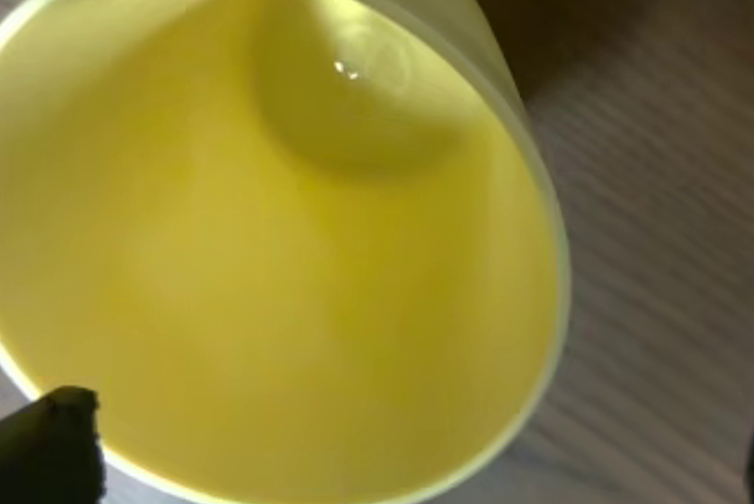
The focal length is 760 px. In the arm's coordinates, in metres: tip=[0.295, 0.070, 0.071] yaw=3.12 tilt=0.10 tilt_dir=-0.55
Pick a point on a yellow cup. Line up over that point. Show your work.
Yellow cup: pixel (312, 335)
Going straight down, the gripper lands at: (437, 192)
Gap right in the picture ≈ -0.019 m
Gap up in the picture ≈ -0.006 m
Picture right, in the arm's axes = (cos(yaw), sin(yaw)) = (cos(3.12), sin(3.12)) = (-1.000, 0.022)
Picture up, in the arm's axes = (-sin(yaw), cos(yaw)) = (-0.022, -1.000)
Move = gap right · picture right + gap up · picture up = -0.019 · (-1.000, 0.022) + (-0.006) · (-0.022, -1.000) = (0.019, 0.006) m
Target = tip + move = (0.295, 0.070) + (0.019, 0.006) = (0.314, 0.076) m
Length of the move = √(0.019² + 0.006²) = 0.01992 m
Lined up to begin with (within 0.02 m)? 0.01992 < 0.02, so yes
